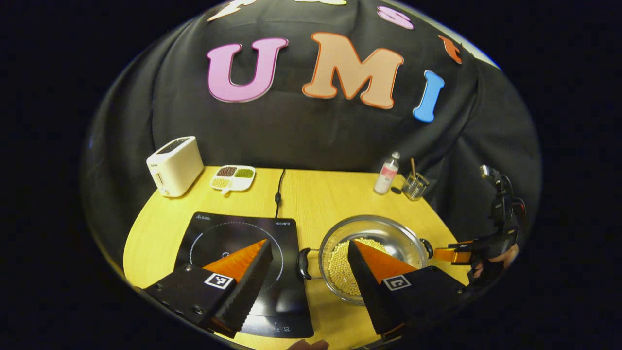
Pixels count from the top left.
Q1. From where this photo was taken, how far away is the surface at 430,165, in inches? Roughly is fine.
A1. Maybe 27 in.

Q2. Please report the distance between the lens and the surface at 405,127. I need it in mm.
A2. Somewhere near 532 mm.

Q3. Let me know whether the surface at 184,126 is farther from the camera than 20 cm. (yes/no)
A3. yes

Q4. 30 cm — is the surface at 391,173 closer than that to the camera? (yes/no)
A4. no

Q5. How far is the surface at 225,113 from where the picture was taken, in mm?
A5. Roughly 445 mm from the viewpoint.

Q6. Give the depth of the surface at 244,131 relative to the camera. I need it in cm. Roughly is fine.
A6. I'd say 50 cm.

